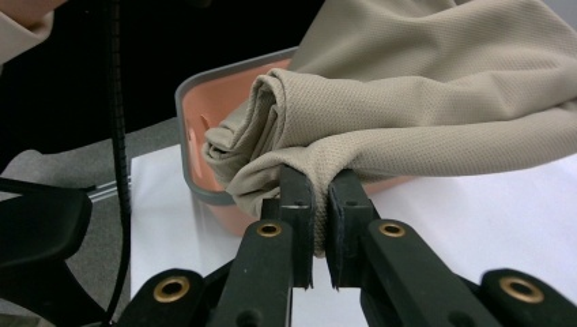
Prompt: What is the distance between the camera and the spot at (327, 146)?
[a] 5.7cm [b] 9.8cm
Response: b

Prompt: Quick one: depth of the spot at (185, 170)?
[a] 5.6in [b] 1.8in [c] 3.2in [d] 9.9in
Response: d

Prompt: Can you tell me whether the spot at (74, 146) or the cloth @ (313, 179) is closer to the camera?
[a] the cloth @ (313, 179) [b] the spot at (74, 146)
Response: a

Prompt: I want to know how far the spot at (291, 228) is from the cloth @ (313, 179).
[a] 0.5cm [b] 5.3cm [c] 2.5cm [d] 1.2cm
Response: c

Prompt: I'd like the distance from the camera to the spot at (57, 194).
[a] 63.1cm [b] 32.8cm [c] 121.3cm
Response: b

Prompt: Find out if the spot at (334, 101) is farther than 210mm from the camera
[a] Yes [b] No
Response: b

